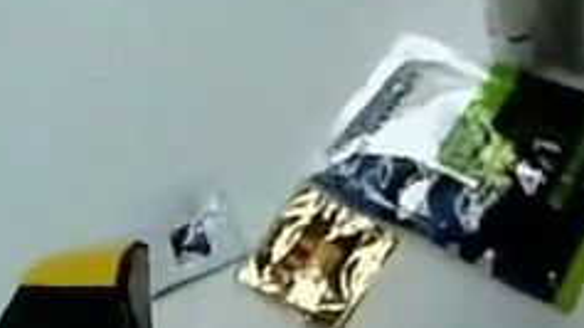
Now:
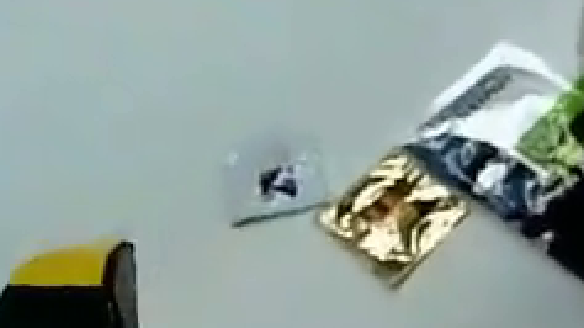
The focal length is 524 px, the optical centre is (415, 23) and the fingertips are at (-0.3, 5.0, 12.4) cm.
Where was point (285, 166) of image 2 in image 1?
[194, 221]
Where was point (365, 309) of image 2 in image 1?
out of view
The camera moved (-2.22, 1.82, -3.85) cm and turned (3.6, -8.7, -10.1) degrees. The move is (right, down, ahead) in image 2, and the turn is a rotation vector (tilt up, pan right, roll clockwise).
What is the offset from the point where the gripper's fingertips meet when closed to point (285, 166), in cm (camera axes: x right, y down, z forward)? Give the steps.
Match in image 1: (194, 221)
Lens distortion: too large to triangulate
Estimated depth: about 30.5 cm
Right of the camera: about -7.9 cm
Down from the camera: about 8.7 cm
From the fingertips = (right, down, depth) - fingertips = (-7.9, 8.7, 30.5) - (-0.3, 5.0, 12.4) = (-7.6, 3.7, 18.1) cm
Between the fingers? no
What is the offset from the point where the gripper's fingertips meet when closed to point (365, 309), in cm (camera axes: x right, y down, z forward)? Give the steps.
Match in image 1: out of view, so can't triangulate
Estimated depth: about 22.8 cm
Right of the camera: about -2.4 cm
Down from the camera: about 14.0 cm
From the fingertips = (right, down, depth) - fingertips = (-2.4, 14.0, 22.8) - (-0.3, 5.0, 12.4) = (-2.1, 9.0, 10.4) cm
Between the fingers? no
